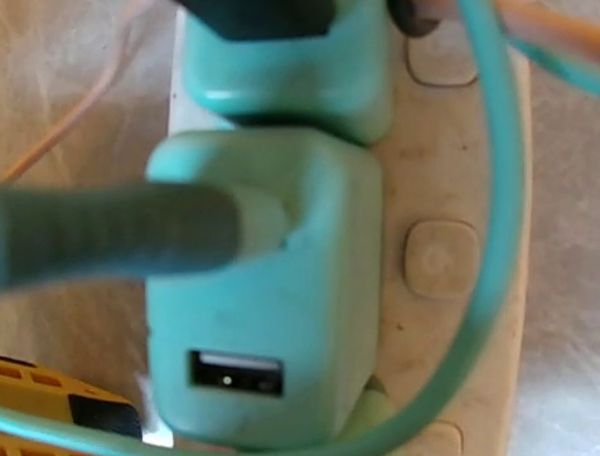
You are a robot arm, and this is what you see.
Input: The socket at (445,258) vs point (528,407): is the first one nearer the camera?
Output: Yes.
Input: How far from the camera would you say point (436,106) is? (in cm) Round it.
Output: 10
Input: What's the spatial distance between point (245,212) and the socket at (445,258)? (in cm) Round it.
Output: 5
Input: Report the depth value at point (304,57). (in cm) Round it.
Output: 7
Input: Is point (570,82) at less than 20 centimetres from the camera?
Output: Yes.
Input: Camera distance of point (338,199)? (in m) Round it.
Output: 0.07
